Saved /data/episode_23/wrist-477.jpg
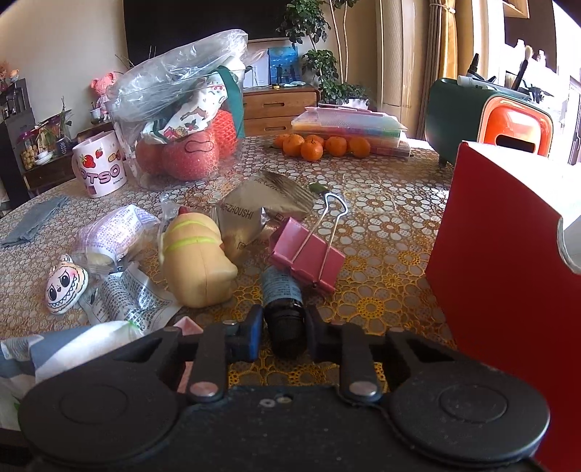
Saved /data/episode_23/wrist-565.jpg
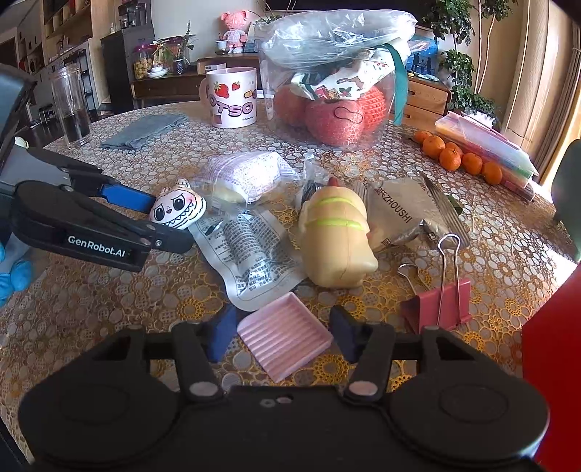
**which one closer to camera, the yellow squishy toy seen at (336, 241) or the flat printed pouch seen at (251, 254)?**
The yellow squishy toy.

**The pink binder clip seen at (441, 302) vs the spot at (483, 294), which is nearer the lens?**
The pink binder clip seen at (441, 302) sits closer.

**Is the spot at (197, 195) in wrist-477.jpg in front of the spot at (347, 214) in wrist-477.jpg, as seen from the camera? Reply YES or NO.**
NO

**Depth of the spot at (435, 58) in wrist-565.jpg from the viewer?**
Close to 47 inches.

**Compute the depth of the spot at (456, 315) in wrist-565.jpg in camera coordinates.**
6 inches, roughly.

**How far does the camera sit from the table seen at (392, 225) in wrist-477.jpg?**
Somewhere near 10 inches.

